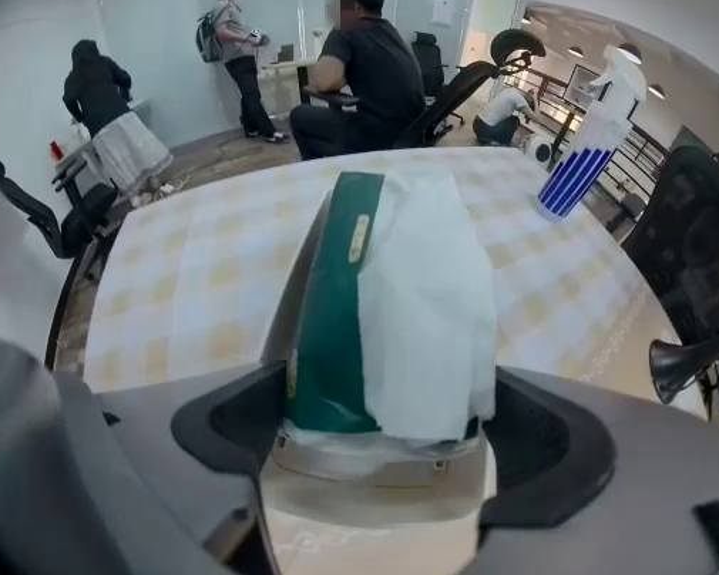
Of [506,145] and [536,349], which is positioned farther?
[506,145]

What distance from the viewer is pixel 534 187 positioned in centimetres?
28.8

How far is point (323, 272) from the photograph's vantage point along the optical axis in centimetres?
10.1

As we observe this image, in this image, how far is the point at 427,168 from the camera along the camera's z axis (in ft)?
0.973

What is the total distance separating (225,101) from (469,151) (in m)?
2.951

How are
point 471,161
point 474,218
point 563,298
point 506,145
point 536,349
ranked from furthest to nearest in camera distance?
1. point 506,145
2. point 471,161
3. point 474,218
4. point 563,298
5. point 536,349

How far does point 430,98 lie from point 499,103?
38.35 inches

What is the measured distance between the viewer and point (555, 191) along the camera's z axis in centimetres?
21.1

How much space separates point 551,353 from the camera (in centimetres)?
15.7

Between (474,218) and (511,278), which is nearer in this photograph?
(511,278)

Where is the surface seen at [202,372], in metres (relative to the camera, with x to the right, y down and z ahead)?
(-0.129, 0.071, 0.156)

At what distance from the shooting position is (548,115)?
1.941 m

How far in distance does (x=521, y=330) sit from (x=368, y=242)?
17.7 centimetres

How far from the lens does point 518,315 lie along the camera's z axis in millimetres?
178

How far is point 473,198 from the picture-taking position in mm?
262

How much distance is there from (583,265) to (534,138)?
7.283ft

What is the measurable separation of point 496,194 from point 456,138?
2438mm

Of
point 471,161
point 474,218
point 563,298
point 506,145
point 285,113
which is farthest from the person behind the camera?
point 285,113

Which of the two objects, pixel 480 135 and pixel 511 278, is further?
pixel 480 135

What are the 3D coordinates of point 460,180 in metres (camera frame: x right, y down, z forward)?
(0.155, -0.165, 0.284)

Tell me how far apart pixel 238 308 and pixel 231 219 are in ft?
0.399

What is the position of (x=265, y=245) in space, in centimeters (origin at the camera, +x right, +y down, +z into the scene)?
(-10.0, -4.3, 21.8)

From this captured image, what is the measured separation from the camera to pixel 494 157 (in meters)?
0.334
